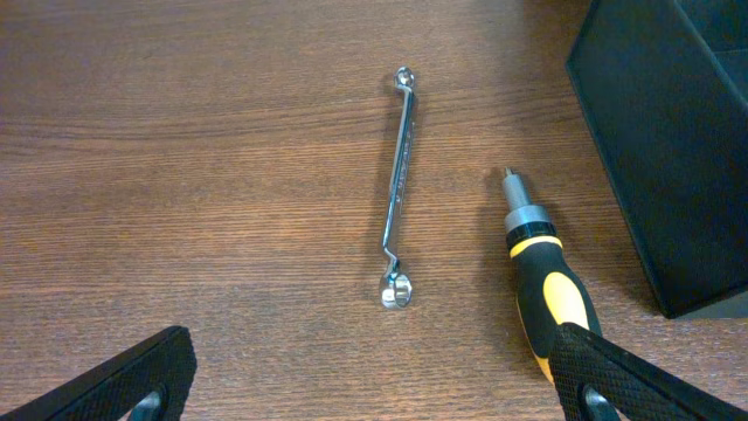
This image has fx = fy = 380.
Measured along the approach axis, the fingertips are short of the silver wrench by nine centimetres.
The forward distance from the fingertips along the tool axis to the yellow-and-black screwdriver is six centimetres.
I need to move sideways to line up with the yellow-and-black screwdriver, and the move is eight centimetres to the right.
The TCP must translate sideways to align with the silver wrench, by one centimetre to the right.
